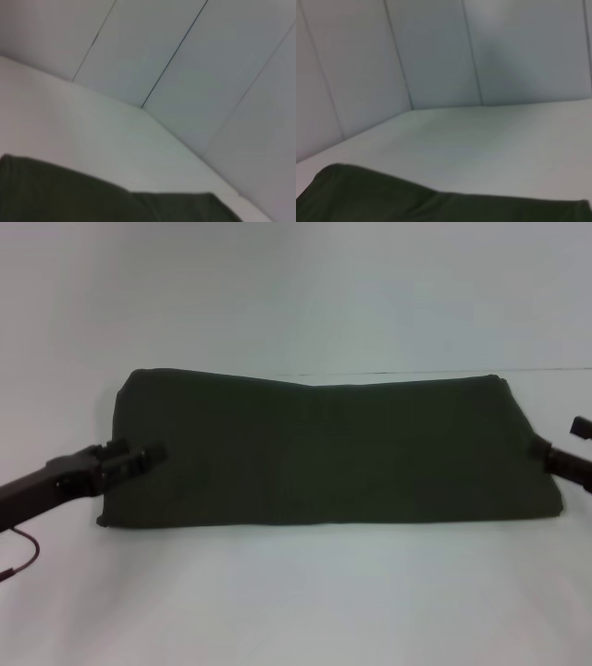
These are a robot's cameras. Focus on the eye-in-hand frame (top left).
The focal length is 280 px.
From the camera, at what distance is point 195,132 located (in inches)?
43.19

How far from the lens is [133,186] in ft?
1.769

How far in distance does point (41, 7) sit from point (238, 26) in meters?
0.712

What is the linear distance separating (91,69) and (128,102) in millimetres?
259

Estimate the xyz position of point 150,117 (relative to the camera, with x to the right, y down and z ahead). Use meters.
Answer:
(0.023, 0.019, 1.220)

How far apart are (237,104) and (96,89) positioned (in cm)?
53.0

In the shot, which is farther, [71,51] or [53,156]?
[71,51]

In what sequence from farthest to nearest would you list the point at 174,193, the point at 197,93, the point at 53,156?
1. the point at 197,93
2. the point at 174,193
3. the point at 53,156

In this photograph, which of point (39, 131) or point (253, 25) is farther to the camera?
point (253, 25)

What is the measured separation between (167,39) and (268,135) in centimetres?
55.8

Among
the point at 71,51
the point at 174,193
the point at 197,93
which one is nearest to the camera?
the point at 174,193

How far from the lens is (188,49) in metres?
1.216

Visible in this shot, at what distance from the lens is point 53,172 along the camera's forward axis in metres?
0.339

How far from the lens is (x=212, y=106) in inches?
42.33

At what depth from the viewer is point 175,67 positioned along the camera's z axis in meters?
1.233

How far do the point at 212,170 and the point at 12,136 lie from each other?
28.64 inches

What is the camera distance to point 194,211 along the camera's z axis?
1.878 feet

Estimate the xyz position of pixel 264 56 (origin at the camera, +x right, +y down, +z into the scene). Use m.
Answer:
(0.420, -0.199, 0.997)

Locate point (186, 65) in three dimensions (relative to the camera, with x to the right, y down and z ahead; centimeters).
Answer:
(17.8, -20.5, 120.1)

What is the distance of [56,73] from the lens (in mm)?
965

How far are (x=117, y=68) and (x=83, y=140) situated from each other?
55.3 cm

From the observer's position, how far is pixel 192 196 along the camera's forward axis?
24.72 inches

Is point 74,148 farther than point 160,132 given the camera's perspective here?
No
